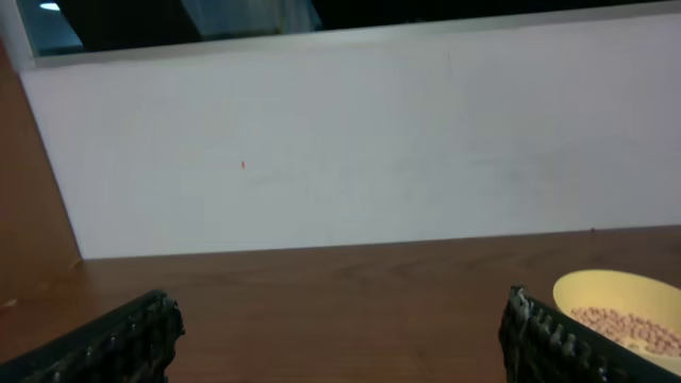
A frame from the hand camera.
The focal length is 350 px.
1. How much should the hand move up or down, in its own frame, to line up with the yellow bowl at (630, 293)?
down by 166 mm
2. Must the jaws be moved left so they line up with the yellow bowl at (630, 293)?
no
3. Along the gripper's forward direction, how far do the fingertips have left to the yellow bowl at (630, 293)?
about 189 mm
